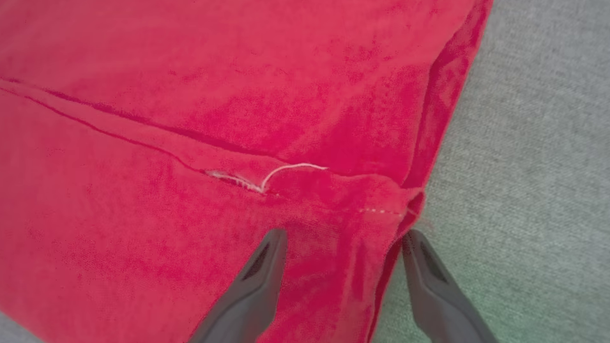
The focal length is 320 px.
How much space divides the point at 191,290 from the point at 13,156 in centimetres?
10.5

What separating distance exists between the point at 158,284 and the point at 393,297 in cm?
8.4

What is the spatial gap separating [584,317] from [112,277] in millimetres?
164

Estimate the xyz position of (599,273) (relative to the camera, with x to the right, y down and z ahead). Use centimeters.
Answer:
(9.4, 3.3, 8.9)

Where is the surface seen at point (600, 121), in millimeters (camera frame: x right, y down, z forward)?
(104, -18, 100)

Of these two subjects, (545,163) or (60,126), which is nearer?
(545,163)

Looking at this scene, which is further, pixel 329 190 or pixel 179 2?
pixel 179 2

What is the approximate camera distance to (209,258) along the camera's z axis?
0.116 metres

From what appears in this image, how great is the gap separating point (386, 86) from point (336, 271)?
0.215 feet

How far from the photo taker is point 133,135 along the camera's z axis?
13.4 centimetres

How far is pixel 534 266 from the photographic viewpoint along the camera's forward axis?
0.305 ft

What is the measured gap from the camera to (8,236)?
140 mm

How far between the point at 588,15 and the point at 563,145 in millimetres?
58

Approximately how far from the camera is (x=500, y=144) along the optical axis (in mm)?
105

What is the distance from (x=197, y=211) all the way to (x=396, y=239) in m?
0.072

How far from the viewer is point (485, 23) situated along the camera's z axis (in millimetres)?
116

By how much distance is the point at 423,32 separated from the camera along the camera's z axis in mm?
115

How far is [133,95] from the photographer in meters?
0.141

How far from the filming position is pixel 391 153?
4.12 inches

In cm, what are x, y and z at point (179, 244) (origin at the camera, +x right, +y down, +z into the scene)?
(-4.6, 2.7, 12.0)

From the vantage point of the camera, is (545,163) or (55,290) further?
(55,290)
